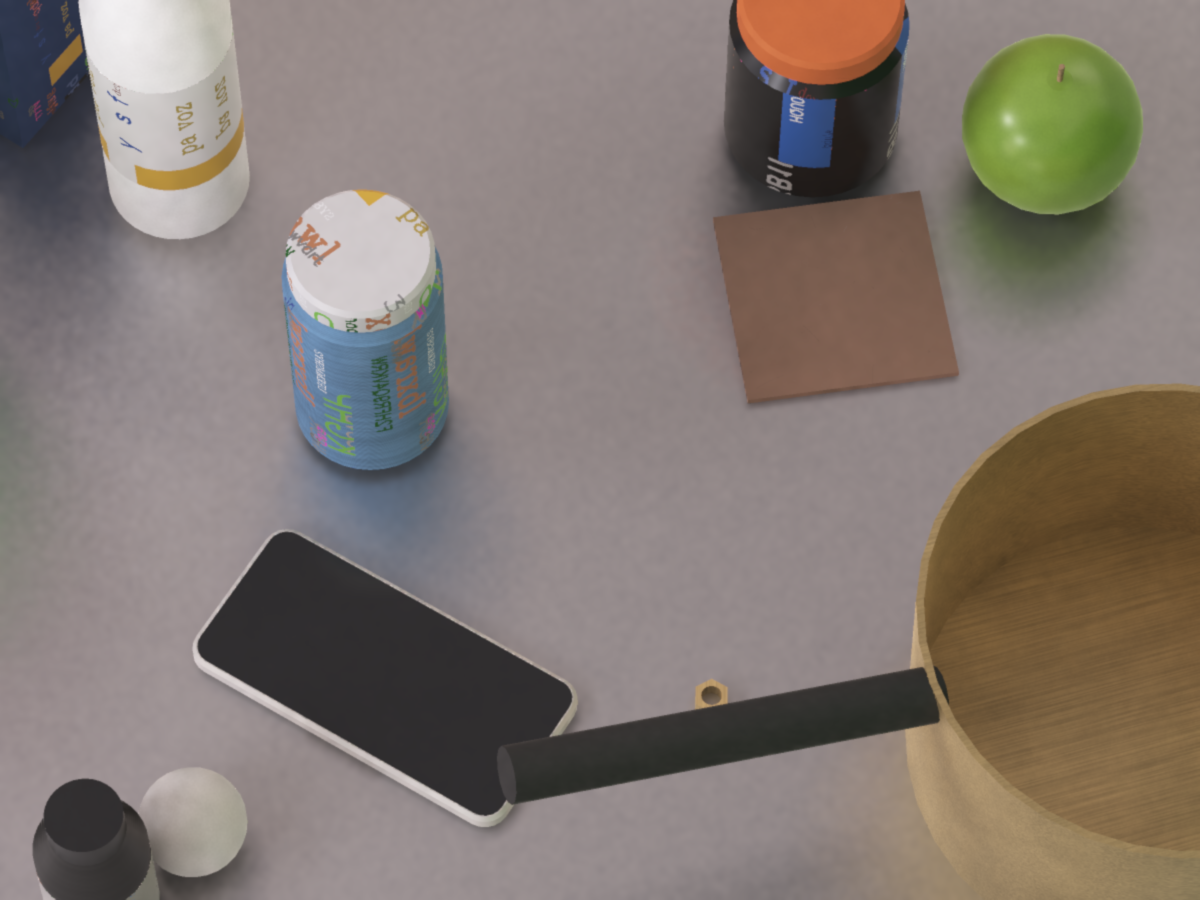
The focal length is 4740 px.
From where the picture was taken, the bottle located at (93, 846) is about 1.77 metres away.
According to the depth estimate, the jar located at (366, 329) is 1.85 metres from the camera.
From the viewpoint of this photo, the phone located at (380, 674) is 1.90 metres away.
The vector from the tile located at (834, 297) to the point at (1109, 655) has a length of 0.20 metres.
